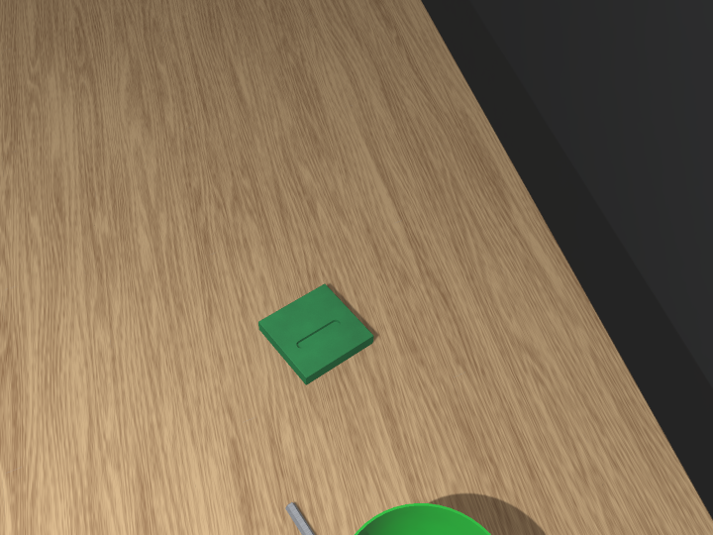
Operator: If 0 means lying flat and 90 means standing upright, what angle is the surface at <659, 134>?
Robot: 90 deg
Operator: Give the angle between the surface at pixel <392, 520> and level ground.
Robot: 88 deg
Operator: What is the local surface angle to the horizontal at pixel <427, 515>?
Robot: 88 deg
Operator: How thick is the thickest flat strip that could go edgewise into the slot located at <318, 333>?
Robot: 0.3 in
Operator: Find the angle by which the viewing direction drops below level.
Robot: 50 deg
